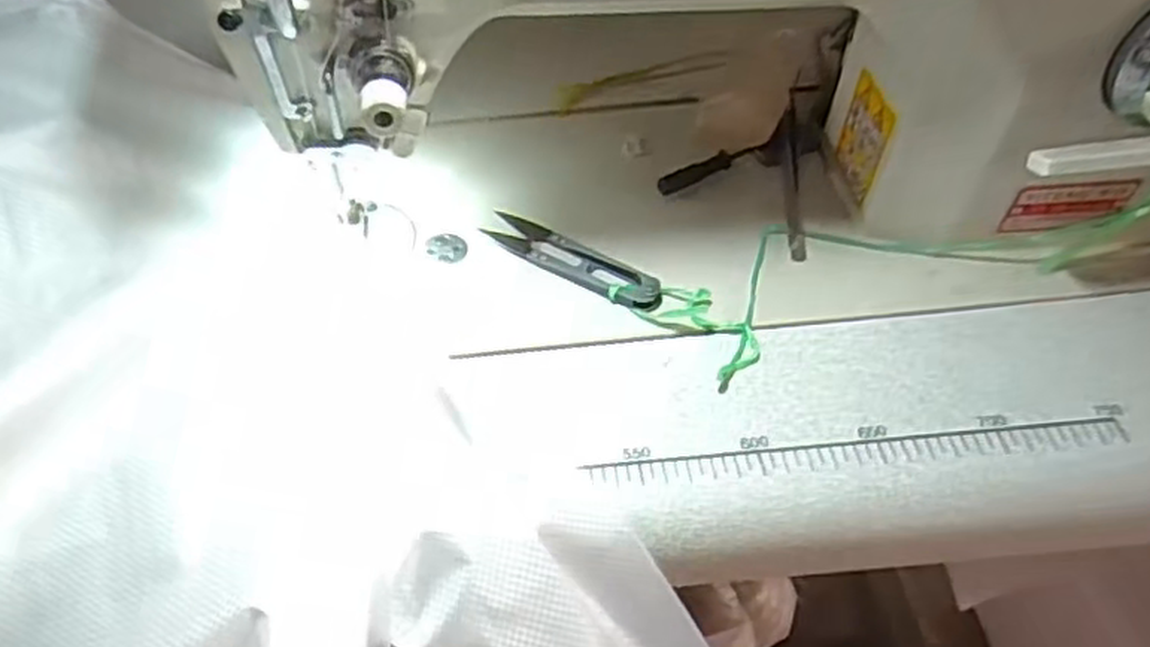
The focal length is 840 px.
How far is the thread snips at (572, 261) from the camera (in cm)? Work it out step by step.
Edge pixels: (483, 229), (655, 308)
Actual size ~ 9.4 cm
Apparent size = sqrt((655 - 483)**2 + (308 - 229)**2) = 189 px
Depth = focal length * actual size / apparent size = 840 * 9.4 / 189 = 41.8 cm
